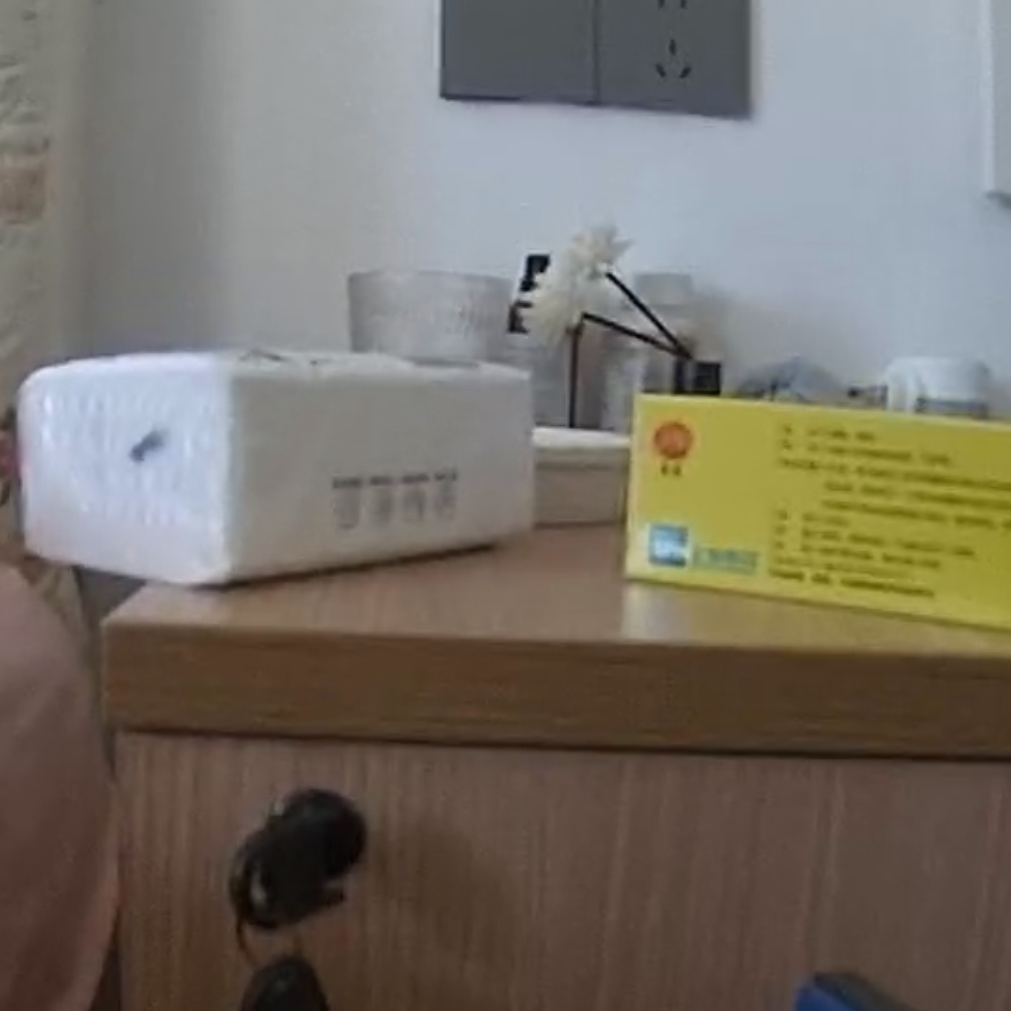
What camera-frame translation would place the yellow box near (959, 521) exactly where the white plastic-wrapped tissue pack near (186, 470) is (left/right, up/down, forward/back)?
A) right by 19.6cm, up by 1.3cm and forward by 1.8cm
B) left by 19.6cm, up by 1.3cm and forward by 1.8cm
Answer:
B) left by 19.6cm, up by 1.3cm and forward by 1.8cm
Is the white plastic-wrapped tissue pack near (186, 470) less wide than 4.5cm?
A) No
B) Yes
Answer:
A) No
